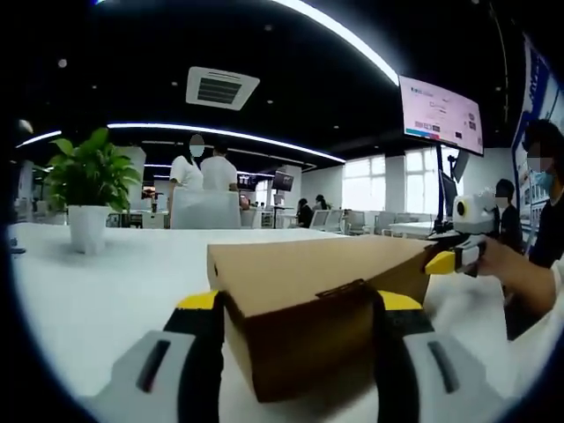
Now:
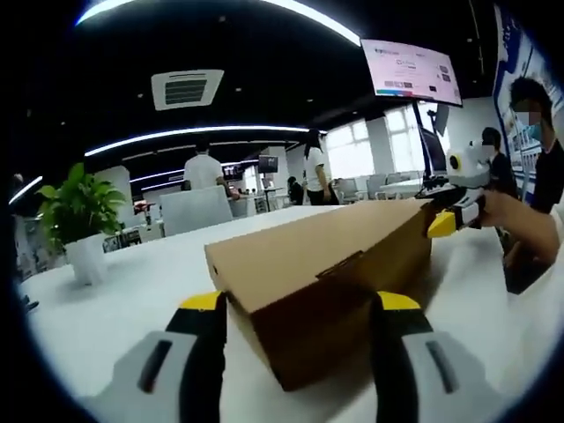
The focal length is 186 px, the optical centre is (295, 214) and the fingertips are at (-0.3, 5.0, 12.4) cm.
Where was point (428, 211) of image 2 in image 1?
[431, 251]
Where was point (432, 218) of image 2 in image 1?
[432, 257]
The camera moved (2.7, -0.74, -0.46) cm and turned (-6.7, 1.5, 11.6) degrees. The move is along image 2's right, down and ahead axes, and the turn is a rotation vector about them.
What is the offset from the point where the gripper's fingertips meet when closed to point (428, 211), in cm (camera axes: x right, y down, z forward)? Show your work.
In image 1: (431, 251)
Lens distortion: too large to triangulate
Estimated depth: about 21.4 cm
Right of the camera: about 18.8 cm
Down from the camera: about -0.5 cm
Offset = (right, down, depth) - fingertips = (18.8, -0.5, 21.4) - (-0.3, 5.0, 12.4) = (19.1, -5.5, 9.0) cm
Would closing now pinch that exact spot? no
